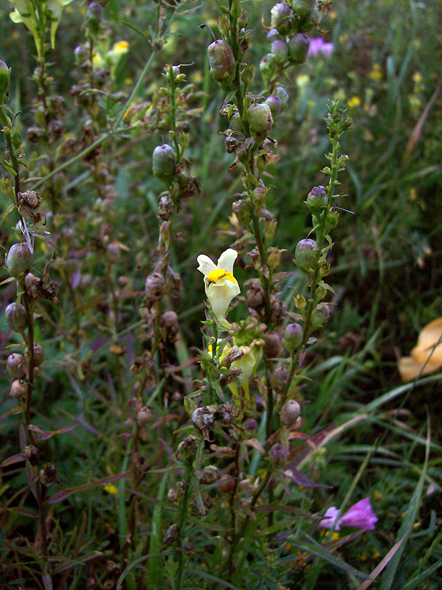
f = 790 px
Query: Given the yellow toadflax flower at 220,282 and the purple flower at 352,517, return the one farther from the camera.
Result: the purple flower
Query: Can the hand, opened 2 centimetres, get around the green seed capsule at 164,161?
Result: yes
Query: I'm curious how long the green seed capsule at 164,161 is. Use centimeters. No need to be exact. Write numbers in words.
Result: one centimetre
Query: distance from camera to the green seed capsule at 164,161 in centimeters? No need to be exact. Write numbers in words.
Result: twenty-two centimetres
